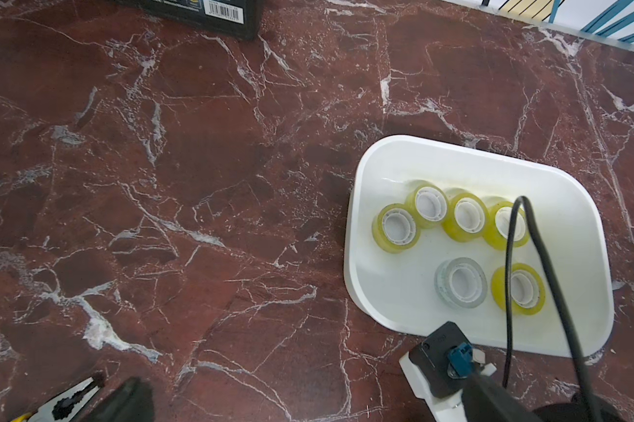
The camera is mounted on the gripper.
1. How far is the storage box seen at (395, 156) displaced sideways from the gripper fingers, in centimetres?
8.8 right
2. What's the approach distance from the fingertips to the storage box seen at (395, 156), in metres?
0.247
